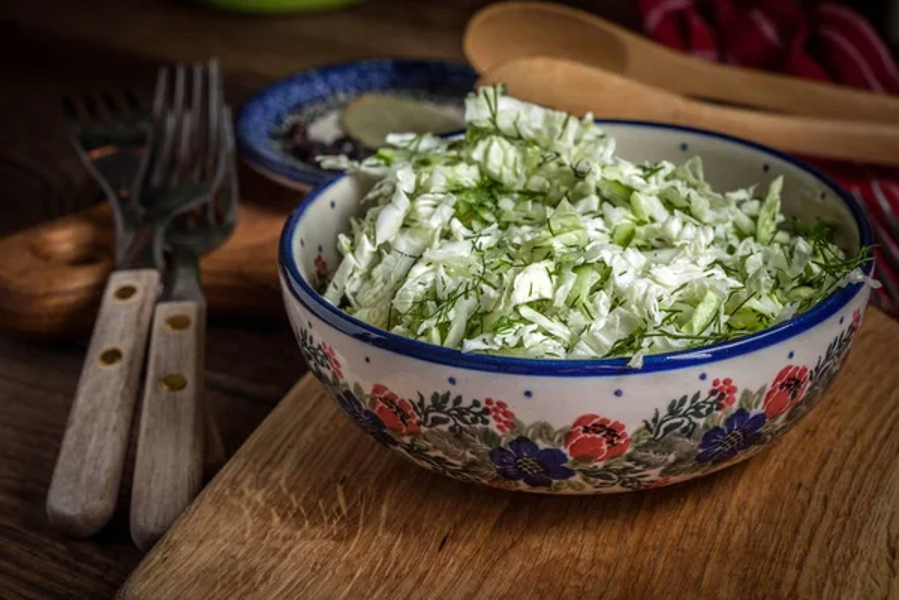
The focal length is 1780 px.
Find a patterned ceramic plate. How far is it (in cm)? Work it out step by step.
Position in the image: (330, 122)
Endpoints: (240, 143), (474, 74)
Apparent size = sqrt((474 - 240)^2 + (143 - 74)^2) = 244 px
Real size: about 12.1 cm
Depth = focal length * real size / apparent size = 1780 * 12.1 / 244 = 88.3 cm
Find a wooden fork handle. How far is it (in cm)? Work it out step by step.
Position in the image: (104, 405)
Endpoints: (71, 534), (137, 270)
Apparent size = sqrt((137 - 71)^2 + (534 - 270)^2) = 272 px
Real size: about 9.6 cm
Depth = focal length * real size / apparent size = 1780 * 9.6 / 272 = 62.8 cm
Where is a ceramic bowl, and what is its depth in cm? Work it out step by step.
Position in the image: (582, 396)
Endpoints: (321, 378), (856, 329)
Apparent size = sqrt((856 - 321)^2 + (378 - 329)^2) = 537 px
Real size: about 16.4 cm
Depth = focal length * real size / apparent size = 1780 * 16.4 / 537 = 54.4 cm
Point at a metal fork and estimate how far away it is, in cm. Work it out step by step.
Position in the image: (185, 315)
Endpoints: (149, 545), (216, 63)
Apparent size = sqrt((216 - 149)^2 + (545 - 63)^2) = 487 px
Real size: about 18.0 cm
Depth = focal length * real size / apparent size = 1780 * 18.0 / 487 = 65.8 cm
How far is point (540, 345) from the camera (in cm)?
54.4
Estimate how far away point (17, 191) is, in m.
0.886
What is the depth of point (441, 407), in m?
0.539
